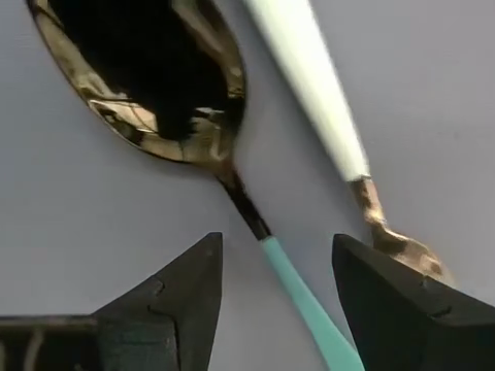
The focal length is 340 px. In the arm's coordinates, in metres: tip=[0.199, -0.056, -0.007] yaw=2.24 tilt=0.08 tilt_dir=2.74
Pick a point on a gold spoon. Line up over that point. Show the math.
Gold spoon: at (145, 52)
Going straight down, the gripper lands at: (278, 245)
Offset right in the image ~ -0.037 m
Offset up in the image ~ 0.059 m
Image right, in the arm's axes = (cos(yaw), sin(yaw)) = (cos(2.24), sin(2.24)) = (-0.620, 0.784)
Image up, in the arm's axes = (-sin(yaw), cos(yaw)) = (-0.784, -0.620)
Move = offset right * image right + offset up * image up = -0.037 * (-0.620, 0.784) + 0.059 * (-0.784, -0.620) = (-0.023, -0.066) m
Target = tip + move = (0.199, -0.056) + (-0.023, -0.066) = (0.176, -0.122) m
Length of the move = sqrt((-0.023)**2 + (-0.066)**2) = 0.070 m
Lined up to begin with (within 0.02 m)? 0.070 >= 0.02, so no
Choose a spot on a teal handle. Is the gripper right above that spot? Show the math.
Teal handle: at (338, 350)
Going straight down, the gripper lands at: (278, 245)
Offset right in the image ~ 0.023 m
Offset up in the image ~ -0.045 m
Image right, in the arm's axes = (cos(yaw), sin(yaw)) = (cos(2.24), sin(2.24)) = (-0.620, 0.784)
Image up, in the arm's axes = (-sin(yaw), cos(yaw)) = (-0.784, -0.620)
Move = offset right * image right + offset up * image up = 0.023 * (-0.620, 0.784) + (-0.045) * (-0.784, -0.620) = (0.021, 0.046) m
Target = tip + move = (0.199, -0.056) + (0.021, 0.046) = (0.220, -0.010) m
Length of the move = sqrt(0.021**2 + 0.046**2) = 0.051 m
Lined up (within 0.02 m)? 0.051 >= 0.02, so no
